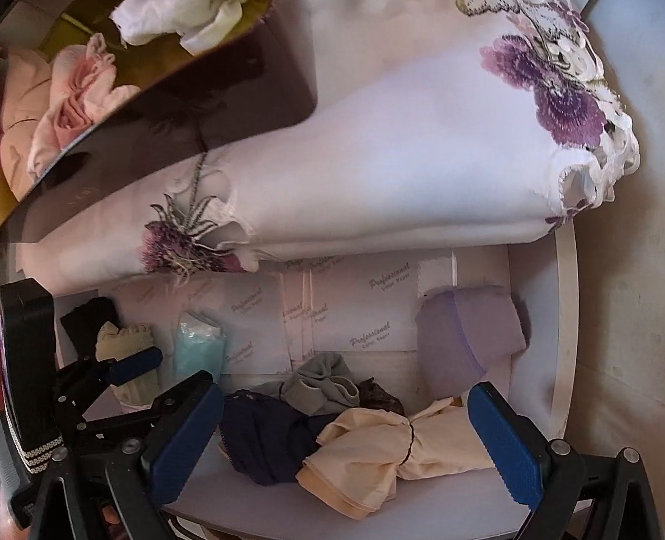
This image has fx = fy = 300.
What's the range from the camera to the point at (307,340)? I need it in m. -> 0.27 m
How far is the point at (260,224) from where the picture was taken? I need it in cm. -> 12 cm
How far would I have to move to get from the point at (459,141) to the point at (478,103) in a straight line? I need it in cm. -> 2 cm
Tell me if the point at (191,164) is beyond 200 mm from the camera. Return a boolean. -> False
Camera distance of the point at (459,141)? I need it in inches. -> 4 in
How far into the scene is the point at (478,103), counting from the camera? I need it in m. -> 0.09 m
